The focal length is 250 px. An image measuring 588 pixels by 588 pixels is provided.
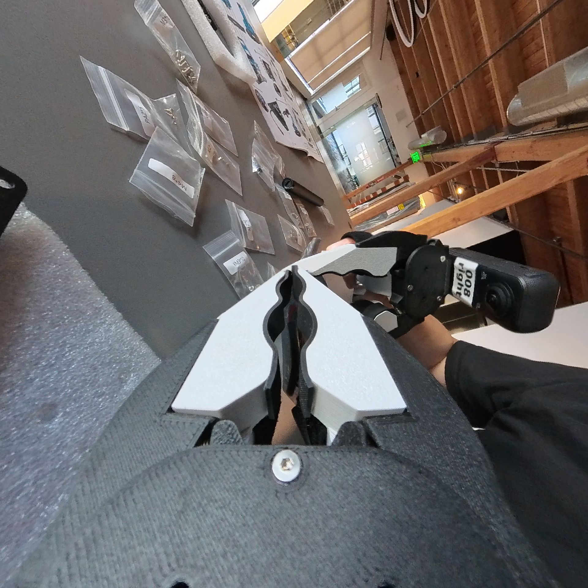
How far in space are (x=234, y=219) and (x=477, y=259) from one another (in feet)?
0.679

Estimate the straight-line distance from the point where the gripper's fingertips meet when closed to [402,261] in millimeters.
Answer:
123

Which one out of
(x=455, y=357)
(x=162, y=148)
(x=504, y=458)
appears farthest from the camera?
(x=455, y=357)

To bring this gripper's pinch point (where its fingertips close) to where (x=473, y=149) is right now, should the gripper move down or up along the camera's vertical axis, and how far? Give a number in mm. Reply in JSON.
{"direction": "up", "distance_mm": 2523}

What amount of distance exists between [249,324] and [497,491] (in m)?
0.078

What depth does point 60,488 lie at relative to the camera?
71 mm

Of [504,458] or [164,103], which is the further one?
[504,458]

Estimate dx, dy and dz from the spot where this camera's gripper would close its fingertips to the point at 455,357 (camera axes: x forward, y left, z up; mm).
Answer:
(220, -245, -111)

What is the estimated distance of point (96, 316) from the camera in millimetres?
94

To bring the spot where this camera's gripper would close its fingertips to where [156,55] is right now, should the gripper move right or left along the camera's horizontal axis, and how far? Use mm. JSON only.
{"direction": "left", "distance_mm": 108}

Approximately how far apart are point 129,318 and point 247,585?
0.101m

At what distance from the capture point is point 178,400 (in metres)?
0.067

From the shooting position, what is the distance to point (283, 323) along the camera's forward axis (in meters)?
0.110

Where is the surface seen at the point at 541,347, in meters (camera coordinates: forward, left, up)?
(2.283, -2.289, -0.492)

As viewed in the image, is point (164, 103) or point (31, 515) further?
point (164, 103)

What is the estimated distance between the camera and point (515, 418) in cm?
27.0

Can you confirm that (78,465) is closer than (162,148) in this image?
Yes

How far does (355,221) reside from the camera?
4627mm

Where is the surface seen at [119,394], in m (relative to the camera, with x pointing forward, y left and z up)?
(0.091, 0.065, -0.037)

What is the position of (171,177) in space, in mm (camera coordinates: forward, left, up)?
(154, 76, 73)

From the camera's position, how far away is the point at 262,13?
186.20 inches

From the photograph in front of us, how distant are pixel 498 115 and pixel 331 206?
234.55 inches

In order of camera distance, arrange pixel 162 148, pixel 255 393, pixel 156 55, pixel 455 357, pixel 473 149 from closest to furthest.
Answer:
1. pixel 255 393
2. pixel 162 148
3. pixel 156 55
4. pixel 455 357
5. pixel 473 149

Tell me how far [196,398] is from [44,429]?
4.8 cm

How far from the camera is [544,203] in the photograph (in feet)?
13.208

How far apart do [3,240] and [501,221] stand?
6100 millimetres

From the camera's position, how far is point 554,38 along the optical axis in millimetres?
2467
